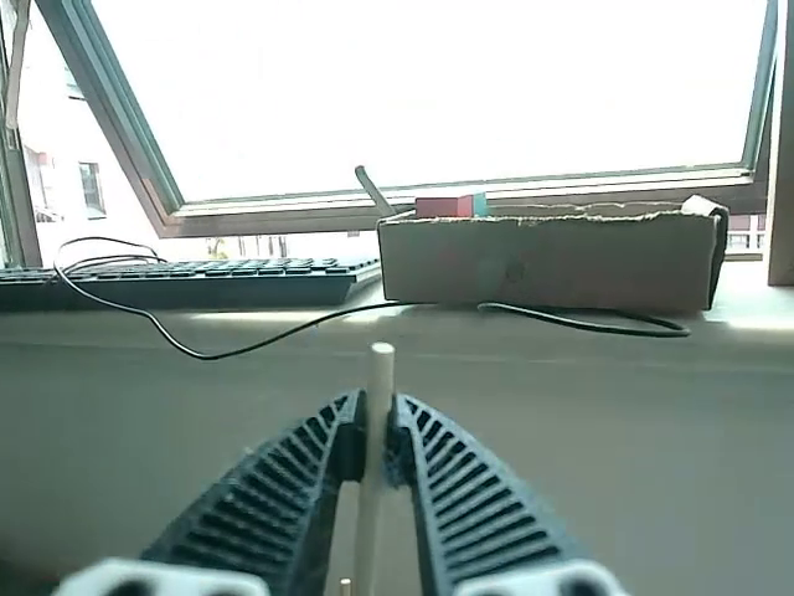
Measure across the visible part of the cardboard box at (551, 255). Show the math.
Actual size ≈ 17.6 cm
Opposite edges: (380, 255), (723, 255)
Apparent size = 723 - 380 = 343 px
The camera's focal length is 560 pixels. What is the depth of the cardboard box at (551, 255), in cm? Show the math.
Distance = focal length * actual size / apparent size = 560 * 17.6 / 343 = 28.7 cm
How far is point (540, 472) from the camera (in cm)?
34.9
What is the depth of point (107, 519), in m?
0.495
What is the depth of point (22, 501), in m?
0.528
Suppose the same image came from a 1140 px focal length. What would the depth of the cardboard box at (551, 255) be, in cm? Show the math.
Distance = focal length * actual size / apparent size = 1140 * 17.6 / 343 = 58.5 cm
